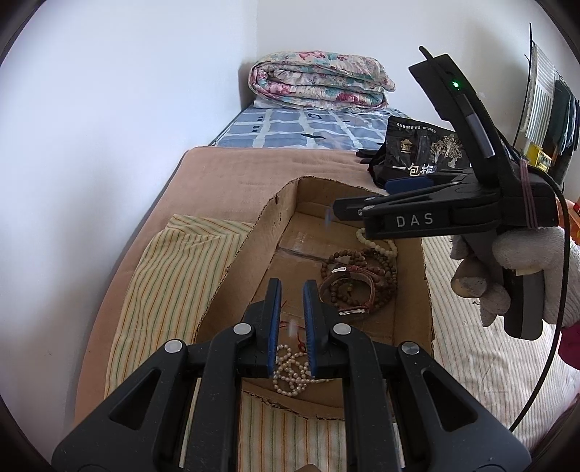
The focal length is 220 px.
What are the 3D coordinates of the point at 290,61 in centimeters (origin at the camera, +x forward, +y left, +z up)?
(82.6, 0.0, 77.3)

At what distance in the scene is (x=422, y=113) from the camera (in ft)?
4.584

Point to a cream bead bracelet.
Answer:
[380, 244]

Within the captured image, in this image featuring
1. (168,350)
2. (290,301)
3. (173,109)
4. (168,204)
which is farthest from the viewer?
(173,109)

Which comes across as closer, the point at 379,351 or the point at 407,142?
the point at 379,351

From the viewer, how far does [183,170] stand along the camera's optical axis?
432 mm

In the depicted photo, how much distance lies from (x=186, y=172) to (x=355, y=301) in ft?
1.331

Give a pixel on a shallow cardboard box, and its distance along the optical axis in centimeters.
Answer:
(275, 214), 27.0 centimeters

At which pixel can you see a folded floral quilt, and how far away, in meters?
(315, 79), 0.917 meters

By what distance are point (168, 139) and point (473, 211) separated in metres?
0.505

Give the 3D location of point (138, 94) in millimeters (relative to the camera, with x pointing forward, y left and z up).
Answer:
(260, 257, 227)

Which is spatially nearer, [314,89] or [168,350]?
[168,350]

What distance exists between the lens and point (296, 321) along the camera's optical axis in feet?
0.683

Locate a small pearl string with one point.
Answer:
(290, 370)

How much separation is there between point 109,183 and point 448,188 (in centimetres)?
38.4

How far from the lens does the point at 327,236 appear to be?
0.299 m

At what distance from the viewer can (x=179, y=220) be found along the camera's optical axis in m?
0.312

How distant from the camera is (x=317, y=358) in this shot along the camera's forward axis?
6.7 centimetres

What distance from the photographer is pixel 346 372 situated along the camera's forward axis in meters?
0.063

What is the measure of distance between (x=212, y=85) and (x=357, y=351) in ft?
2.556

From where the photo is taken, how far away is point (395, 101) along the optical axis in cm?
136.3

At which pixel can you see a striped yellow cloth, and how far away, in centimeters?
(173,276), 24.0 centimeters

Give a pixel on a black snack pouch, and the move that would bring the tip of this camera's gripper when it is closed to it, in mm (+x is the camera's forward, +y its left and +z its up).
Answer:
[420, 153], offset (247, -261, 187)
